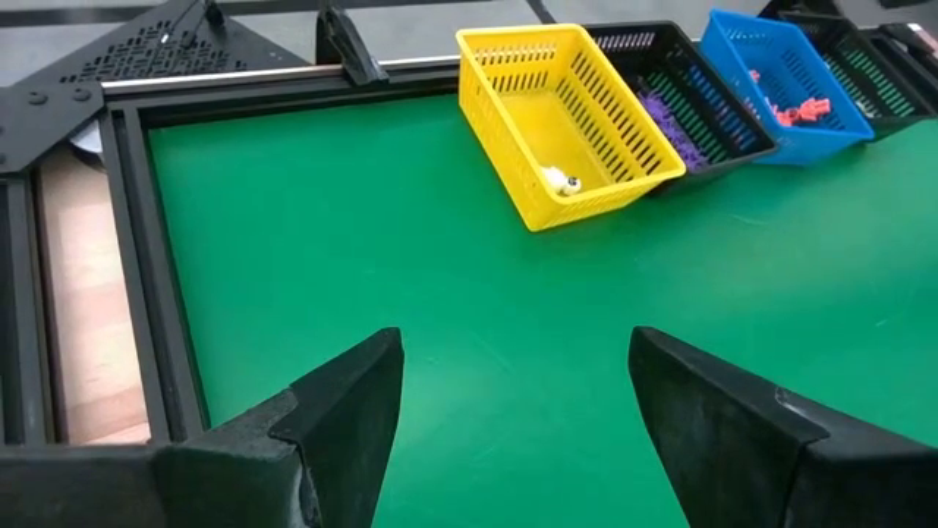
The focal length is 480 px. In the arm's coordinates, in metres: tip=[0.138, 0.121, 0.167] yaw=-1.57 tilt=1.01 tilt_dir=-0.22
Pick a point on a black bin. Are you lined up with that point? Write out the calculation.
Black bin: pixel (663, 66)
Where the gripper would land, going straight down: (394, 486)
Error right in the image ≈ 0.196 m
Error up in the image ≈ 0.345 m
Image right, in the arm's axes = (cos(yaw), sin(yaw)) = (cos(-1.57), sin(-1.57)) = (0.001, -1.000)
Image up, in the arm's axes = (-sin(yaw), cos(yaw)) = (1.000, 0.001)
Move = error right × image right + error up × image up = 0.196 × (0.001, -1.000) + 0.345 × (1.000, 0.001) = (0.345, -0.196) m
New position = tip + move = (0.138, 0.121) + (0.345, -0.196) = (0.483, -0.075) m
Length of the move = √(0.345² + (-0.196)²) = 0.397 m
Lined up (within 0.02 m)? 0.397 ≥ 0.02, so no
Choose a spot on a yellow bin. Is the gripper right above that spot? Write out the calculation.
Yellow bin: pixel (554, 112)
Where the gripper would land, going straight down: (394, 486)
Error right in the image ≈ 0.098 m
Error up in the image ≈ 0.280 m
Image right, in the arm's axes = (cos(yaw), sin(yaw)) = (cos(-1.57), sin(-1.57)) = (0.001, -1.000)
Image up, in the arm's axes = (-sin(yaw), cos(yaw)) = (1.000, 0.001)
Move = error right × image right + error up × image up = 0.098 × (0.001, -1.000) + 0.280 × (1.000, 0.001) = (0.280, -0.098) m
New position = tip + move = (0.138, 0.121) + (0.280, -0.098) = (0.418, 0.023) m
Length of the move = √(0.280² + (-0.098)²) = 0.297 m
Lined up (within 0.02 m)? 0.297 ≥ 0.02, so no
